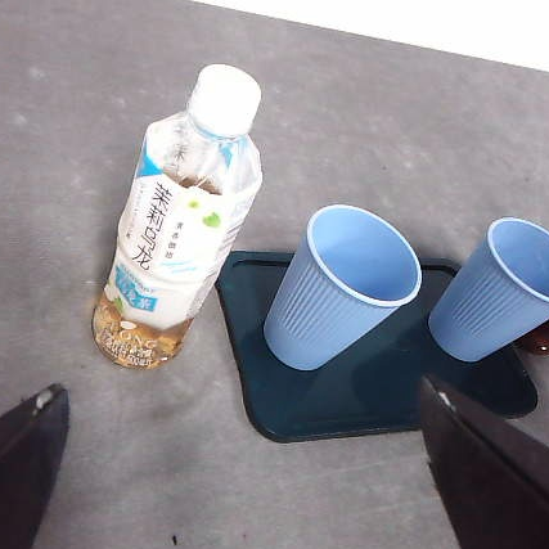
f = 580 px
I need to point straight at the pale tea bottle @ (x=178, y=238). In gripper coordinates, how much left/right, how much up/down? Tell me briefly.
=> It's 3.5 cm to the left and 2.3 cm down.
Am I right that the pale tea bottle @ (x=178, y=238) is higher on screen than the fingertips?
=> Yes.
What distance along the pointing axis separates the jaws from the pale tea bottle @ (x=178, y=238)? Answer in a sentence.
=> The pale tea bottle @ (x=178, y=238) lies ahead of the gripper tips, along the gripper axis, by 17.4 cm.
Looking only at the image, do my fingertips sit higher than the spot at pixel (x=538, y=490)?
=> Yes.
